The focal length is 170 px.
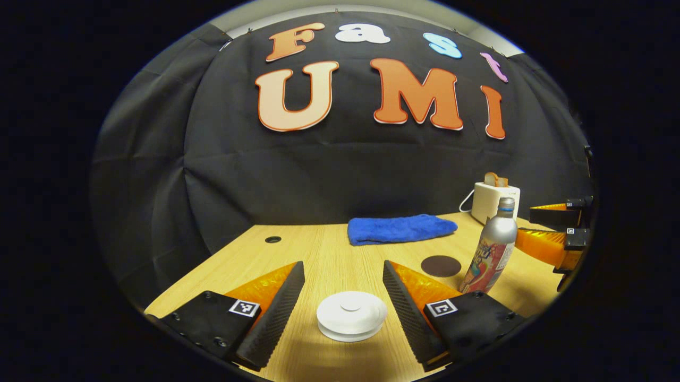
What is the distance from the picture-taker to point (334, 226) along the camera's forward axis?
0.645 m

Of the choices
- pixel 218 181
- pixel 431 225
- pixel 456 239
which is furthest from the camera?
pixel 218 181

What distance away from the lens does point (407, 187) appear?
1.983ft

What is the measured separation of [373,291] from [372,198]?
0.409 metres

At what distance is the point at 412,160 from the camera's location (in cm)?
56.9

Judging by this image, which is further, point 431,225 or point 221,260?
point 431,225

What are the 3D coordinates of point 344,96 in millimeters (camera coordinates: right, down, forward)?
(15, -395, 510)

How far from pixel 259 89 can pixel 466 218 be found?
1.039 meters

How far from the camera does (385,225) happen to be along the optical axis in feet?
1.824

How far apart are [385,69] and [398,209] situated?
623mm

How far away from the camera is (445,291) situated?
7.9cm

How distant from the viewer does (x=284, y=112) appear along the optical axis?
535 mm

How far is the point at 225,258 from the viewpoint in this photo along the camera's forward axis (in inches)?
14.64

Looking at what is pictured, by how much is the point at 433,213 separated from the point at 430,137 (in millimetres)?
349

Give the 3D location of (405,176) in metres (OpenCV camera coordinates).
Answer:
(0.238, -0.077, 0.591)

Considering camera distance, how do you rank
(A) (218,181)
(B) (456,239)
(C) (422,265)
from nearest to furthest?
(C) (422,265) < (B) (456,239) < (A) (218,181)

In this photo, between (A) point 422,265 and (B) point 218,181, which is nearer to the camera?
(A) point 422,265

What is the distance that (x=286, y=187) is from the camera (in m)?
0.611

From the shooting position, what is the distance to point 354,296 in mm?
187

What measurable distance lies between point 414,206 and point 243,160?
0.697m

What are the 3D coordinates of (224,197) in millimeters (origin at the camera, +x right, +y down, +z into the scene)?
(-477, 11, 584)

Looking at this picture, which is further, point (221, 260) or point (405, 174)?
point (405, 174)

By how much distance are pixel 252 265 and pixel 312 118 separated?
56.2 cm
